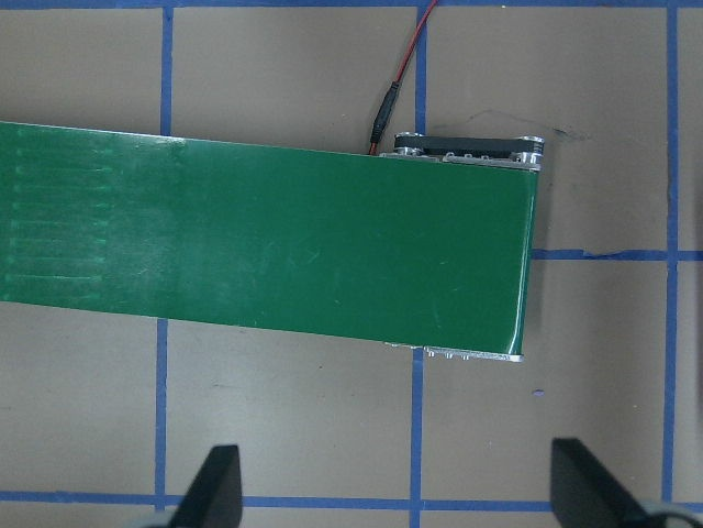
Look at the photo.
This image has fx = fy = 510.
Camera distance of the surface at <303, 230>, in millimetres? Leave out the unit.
419

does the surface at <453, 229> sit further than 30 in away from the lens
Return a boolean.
False

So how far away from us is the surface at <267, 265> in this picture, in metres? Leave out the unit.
0.420

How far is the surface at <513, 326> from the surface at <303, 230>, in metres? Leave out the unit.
0.189

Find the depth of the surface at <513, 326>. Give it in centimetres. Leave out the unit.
41.3

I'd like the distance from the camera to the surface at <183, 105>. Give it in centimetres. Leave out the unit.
48.4

